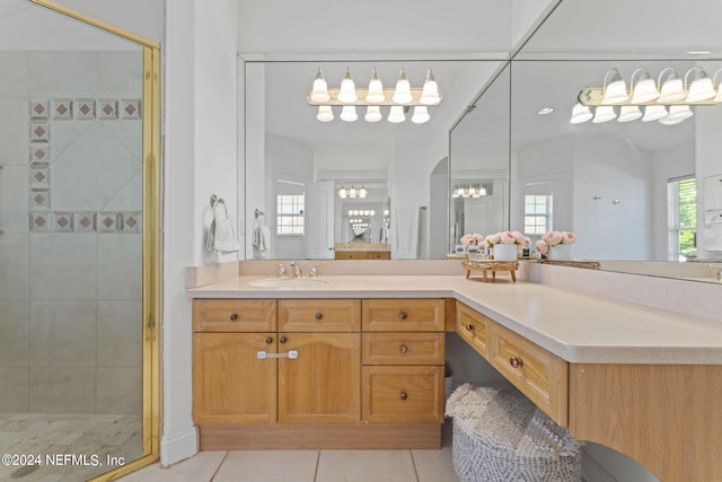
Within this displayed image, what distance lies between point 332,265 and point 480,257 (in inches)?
37.9

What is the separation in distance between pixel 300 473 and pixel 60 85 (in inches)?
95.8

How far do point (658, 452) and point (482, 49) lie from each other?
2.28 metres

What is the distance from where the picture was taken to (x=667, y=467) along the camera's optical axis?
0.77 m

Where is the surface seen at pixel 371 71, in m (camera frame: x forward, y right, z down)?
(2.33, 0.07, -1.13)

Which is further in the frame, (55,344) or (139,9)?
(55,344)

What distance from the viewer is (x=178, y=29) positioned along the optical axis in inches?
67.0

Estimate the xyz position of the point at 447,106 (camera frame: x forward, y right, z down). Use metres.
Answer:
(2.33, 0.58, -0.90)

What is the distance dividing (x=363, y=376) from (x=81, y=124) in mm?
2060

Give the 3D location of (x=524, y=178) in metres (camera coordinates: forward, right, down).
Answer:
(2.08, 0.97, -0.37)

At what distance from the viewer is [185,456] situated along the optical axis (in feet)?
5.56

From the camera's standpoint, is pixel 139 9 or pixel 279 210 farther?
pixel 279 210

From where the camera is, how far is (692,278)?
112 centimetres

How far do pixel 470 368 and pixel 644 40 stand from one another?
185 cm

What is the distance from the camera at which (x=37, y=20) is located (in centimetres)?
177

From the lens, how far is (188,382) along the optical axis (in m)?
1.70

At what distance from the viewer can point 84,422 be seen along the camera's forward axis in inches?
72.8

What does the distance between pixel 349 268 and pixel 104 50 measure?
1.77m

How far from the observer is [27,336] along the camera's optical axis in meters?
1.95

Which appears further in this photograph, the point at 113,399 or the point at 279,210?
the point at 279,210

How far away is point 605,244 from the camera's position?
149 centimetres
